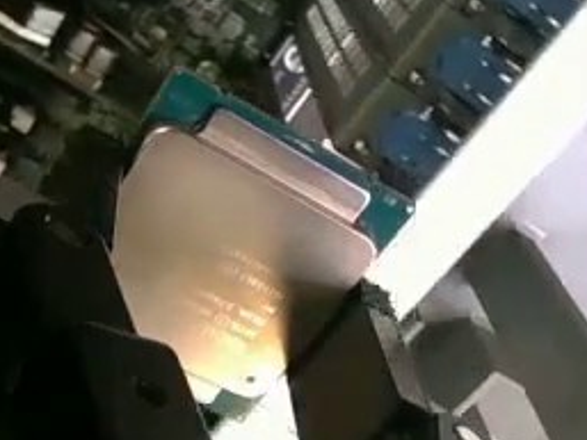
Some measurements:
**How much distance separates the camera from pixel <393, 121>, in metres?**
Approximately 0.216 metres.

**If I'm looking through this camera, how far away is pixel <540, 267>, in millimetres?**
Approximately 360 millimetres.

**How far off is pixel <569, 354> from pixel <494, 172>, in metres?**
Approximately 0.150 metres.

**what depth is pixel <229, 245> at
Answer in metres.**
Approximately 0.143 metres.

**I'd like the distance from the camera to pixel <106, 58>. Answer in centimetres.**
Approximately 25.6 centimetres.

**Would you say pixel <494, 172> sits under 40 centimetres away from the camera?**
Yes.

